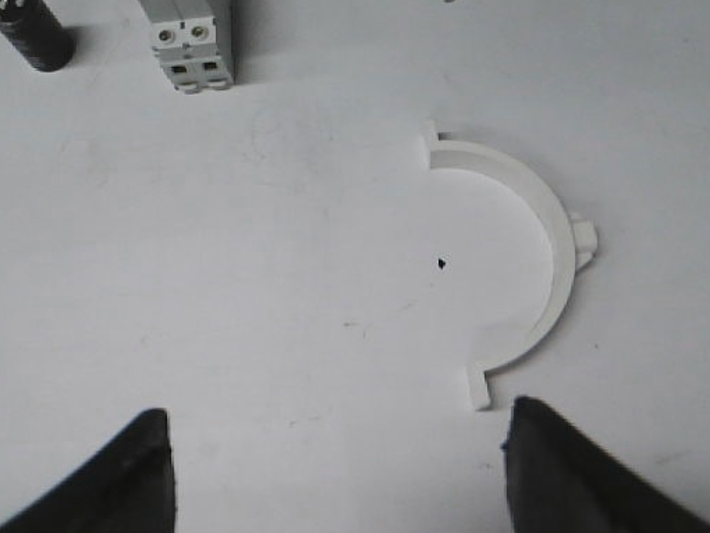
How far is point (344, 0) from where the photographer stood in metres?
0.418

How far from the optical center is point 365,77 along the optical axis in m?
0.400

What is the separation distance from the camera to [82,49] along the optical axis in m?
0.419

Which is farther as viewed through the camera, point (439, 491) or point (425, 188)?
point (425, 188)

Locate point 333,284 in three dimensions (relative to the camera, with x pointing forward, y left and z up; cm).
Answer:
(36.1, 1.1, -1.0)

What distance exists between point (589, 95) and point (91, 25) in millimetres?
300

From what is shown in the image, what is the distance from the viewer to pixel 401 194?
0.375m

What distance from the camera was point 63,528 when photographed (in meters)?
0.077

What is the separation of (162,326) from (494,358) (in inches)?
6.76

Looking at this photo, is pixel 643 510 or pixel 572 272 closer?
pixel 643 510

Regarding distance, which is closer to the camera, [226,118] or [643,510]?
[643,510]

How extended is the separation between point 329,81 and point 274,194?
77mm

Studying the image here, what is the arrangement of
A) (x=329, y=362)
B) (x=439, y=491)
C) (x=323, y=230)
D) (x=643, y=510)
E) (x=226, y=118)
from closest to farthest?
(x=643, y=510) → (x=439, y=491) → (x=329, y=362) → (x=323, y=230) → (x=226, y=118)

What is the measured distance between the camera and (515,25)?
404mm

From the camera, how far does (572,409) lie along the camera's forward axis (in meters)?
0.334

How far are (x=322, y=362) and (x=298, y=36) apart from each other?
198 millimetres

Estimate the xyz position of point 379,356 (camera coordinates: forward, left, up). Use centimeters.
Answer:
(34.8, -1.2, -4.6)

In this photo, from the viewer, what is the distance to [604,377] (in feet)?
1.108

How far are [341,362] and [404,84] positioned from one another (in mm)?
165

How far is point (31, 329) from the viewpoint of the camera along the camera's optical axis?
0.364 meters

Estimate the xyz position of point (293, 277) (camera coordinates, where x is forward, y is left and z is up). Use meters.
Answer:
(0.364, 0.033, -0.006)

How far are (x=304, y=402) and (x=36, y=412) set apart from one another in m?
0.138

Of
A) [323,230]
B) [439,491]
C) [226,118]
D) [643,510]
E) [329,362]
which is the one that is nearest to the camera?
[643,510]
